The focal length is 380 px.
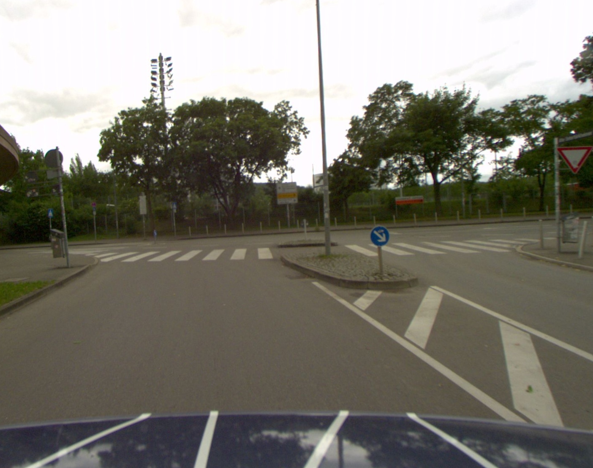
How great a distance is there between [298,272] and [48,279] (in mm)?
6522

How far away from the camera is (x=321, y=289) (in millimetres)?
8500

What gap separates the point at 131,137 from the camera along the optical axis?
32108mm

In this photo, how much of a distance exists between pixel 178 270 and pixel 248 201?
2972cm

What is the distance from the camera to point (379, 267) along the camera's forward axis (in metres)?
10.3

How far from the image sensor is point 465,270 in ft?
35.3

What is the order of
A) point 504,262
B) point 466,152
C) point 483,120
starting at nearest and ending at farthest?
point 504,262 → point 483,120 → point 466,152

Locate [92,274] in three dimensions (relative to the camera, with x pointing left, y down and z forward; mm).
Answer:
(6208, 1249, 10696)

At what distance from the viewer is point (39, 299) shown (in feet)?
22.6

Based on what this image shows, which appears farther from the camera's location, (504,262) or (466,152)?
(466,152)

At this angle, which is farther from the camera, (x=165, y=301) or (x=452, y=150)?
(x=452, y=150)

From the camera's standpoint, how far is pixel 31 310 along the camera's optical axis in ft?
21.3

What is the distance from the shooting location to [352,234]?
87.8 feet

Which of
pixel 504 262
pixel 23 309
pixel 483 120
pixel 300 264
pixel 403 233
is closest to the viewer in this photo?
pixel 23 309

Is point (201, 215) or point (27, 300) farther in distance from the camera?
point (201, 215)

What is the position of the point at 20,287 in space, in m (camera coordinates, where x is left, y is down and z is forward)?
(6.40, 1.26, 7.82)

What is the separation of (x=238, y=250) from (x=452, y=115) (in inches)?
1053

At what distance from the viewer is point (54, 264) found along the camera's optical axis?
490 inches

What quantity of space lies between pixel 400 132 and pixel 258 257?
25.5m

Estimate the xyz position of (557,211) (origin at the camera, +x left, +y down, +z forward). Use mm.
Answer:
(-21643, -2046, 38716)

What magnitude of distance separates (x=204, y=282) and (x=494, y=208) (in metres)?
39.7

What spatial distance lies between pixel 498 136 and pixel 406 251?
25.8 m

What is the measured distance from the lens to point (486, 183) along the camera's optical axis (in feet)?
160
